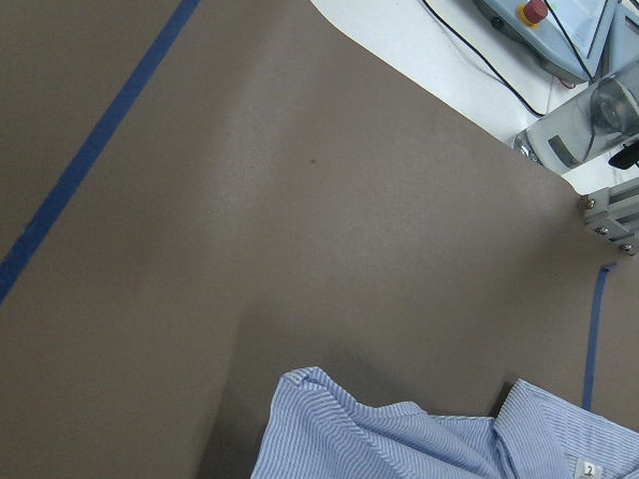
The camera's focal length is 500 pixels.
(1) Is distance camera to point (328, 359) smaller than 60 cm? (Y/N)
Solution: Y.
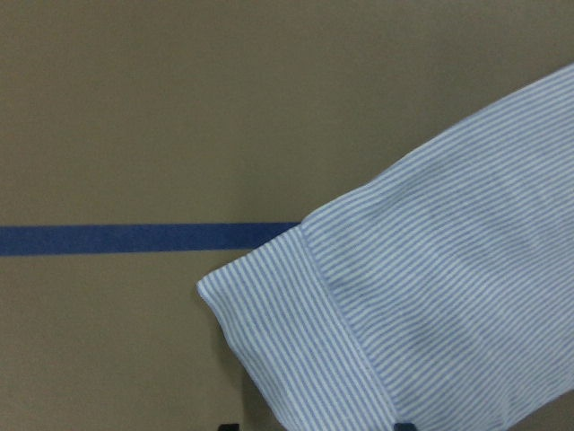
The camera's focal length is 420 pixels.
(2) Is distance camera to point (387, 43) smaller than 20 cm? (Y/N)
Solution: Y.
